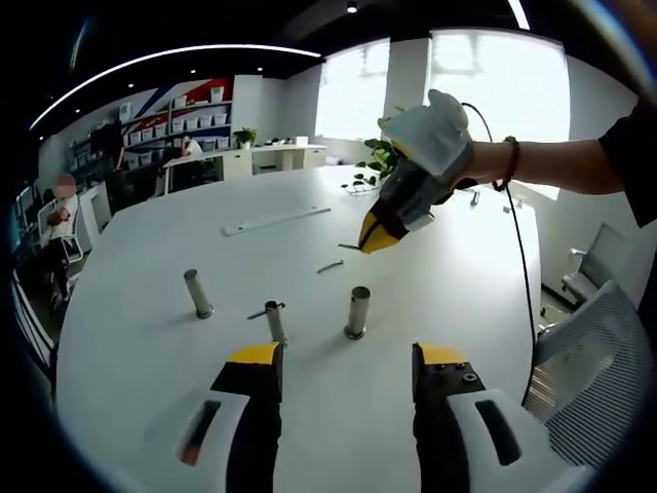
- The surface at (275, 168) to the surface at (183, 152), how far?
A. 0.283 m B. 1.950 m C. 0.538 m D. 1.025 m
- B
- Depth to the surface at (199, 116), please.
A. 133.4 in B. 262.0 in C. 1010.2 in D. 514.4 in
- A
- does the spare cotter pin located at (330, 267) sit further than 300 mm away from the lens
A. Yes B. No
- A
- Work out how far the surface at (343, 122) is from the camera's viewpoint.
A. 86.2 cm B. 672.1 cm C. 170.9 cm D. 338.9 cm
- D
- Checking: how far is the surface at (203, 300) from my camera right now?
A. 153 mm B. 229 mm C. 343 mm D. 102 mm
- B
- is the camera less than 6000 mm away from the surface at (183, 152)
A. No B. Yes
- B
